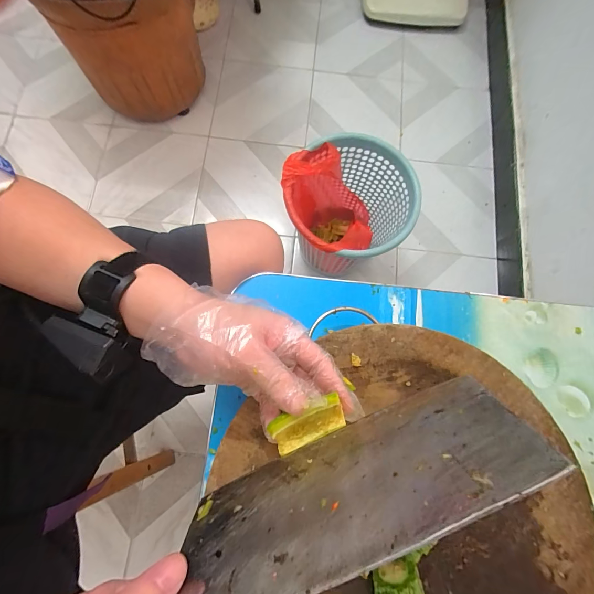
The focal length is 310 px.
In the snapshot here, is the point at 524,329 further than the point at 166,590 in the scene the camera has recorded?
Yes

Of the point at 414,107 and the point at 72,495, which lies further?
the point at 414,107

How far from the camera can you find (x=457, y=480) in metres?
0.14

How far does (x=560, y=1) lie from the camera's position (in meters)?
0.98

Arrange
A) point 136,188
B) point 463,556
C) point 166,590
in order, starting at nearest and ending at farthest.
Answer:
point 166,590
point 463,556
point 136,188

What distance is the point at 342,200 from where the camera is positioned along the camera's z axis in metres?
0.83

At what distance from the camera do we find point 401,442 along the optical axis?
180 millimetres

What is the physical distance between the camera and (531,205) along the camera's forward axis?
79.3cm

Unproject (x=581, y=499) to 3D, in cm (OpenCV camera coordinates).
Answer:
(25.5, 18.2, 27.7)

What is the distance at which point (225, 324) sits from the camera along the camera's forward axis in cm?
22.1

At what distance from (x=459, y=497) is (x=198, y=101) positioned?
1.15m

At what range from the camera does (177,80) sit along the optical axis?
86.5 cm

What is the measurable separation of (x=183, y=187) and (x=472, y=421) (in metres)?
0.96

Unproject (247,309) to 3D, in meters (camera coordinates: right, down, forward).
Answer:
(-0.037, 0.009, 0.236)

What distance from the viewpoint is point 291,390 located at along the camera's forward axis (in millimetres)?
212

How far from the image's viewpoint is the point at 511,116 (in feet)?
2.92

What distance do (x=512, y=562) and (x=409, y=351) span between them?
193 mm

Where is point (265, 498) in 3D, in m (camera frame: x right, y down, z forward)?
(-0.020, 0.126, 0.195)

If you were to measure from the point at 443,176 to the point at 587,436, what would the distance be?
0.82 metres

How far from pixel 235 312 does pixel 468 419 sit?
0.536ft

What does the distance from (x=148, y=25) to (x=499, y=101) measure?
3.217 ft

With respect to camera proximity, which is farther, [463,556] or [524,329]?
[524,329]

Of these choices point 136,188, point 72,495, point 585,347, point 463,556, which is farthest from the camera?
point 136,188
